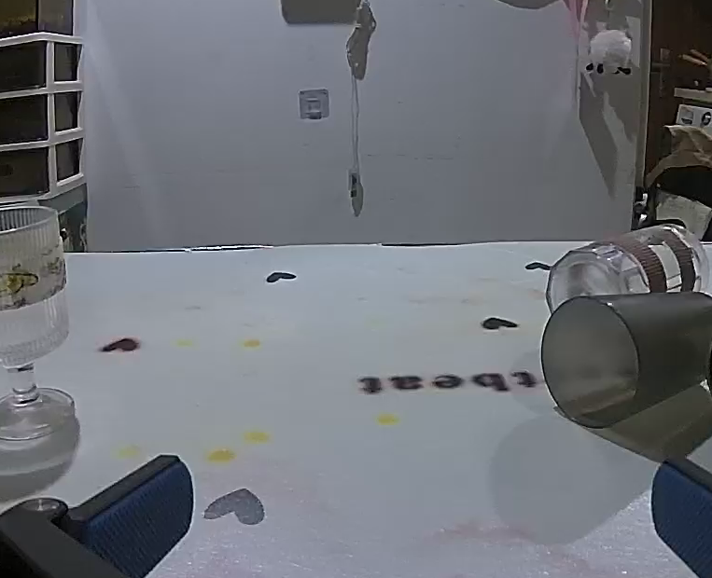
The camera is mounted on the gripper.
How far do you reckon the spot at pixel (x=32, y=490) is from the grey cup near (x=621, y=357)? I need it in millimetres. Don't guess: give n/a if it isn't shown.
Approx. 313 mm

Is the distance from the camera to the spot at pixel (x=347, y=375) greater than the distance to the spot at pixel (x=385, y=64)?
No

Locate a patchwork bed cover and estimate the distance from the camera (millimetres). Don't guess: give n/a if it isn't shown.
n/a

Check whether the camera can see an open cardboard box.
No

